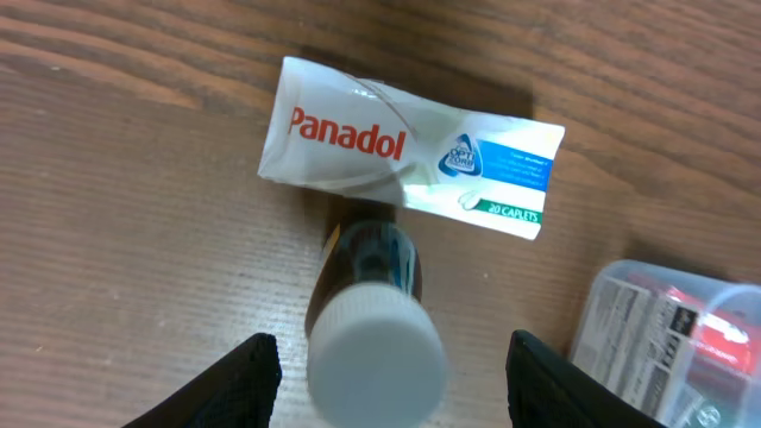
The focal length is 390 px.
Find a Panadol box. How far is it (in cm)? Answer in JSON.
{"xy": [409, 155], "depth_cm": 15.3}
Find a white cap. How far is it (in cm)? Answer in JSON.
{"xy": [375, 350], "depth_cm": 7.8}
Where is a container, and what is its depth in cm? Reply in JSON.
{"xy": [666, 339], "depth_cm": 14.8}
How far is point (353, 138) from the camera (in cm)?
15.1
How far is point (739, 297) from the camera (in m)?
0.135
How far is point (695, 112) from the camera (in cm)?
20.2
